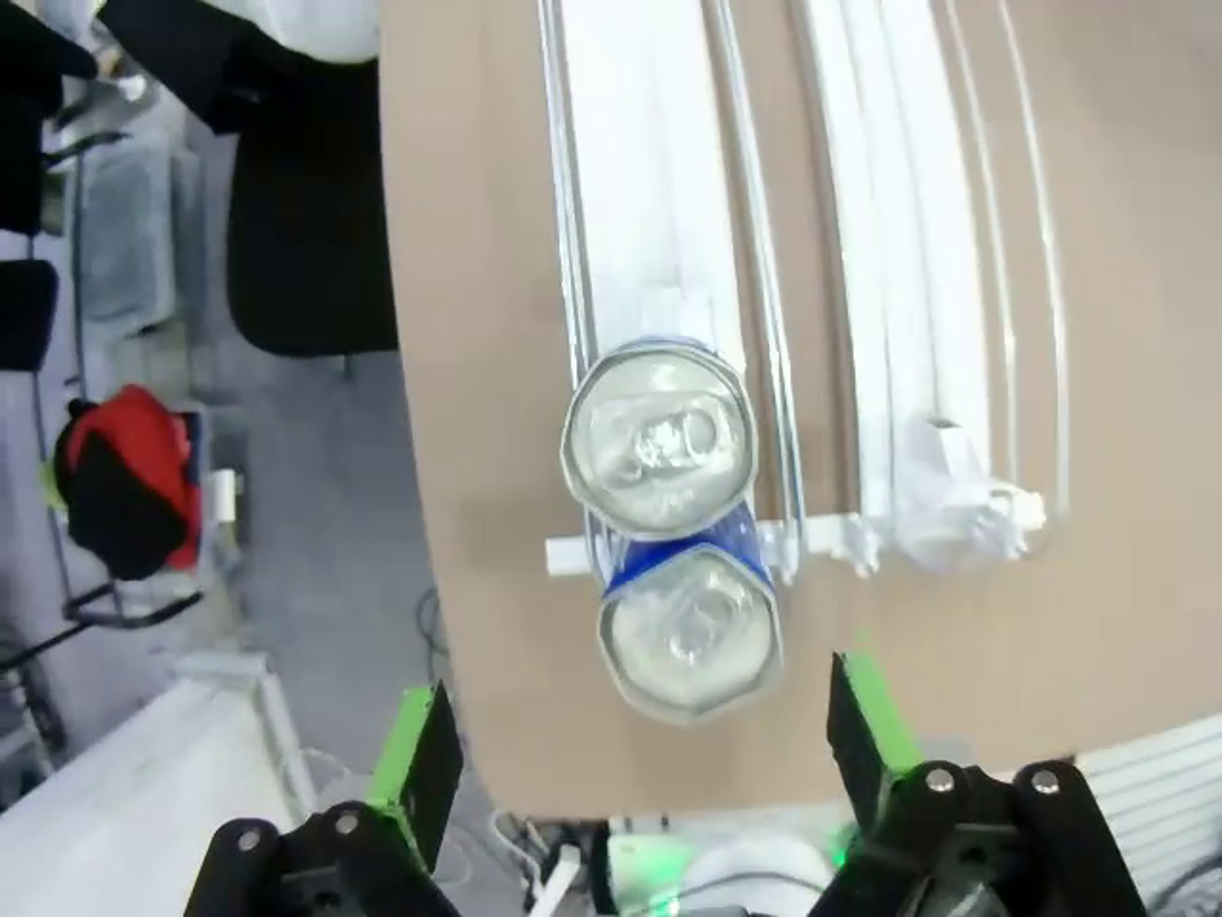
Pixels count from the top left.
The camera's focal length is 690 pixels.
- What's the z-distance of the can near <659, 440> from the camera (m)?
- 0.178 m
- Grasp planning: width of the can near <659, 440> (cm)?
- 5.1 cm
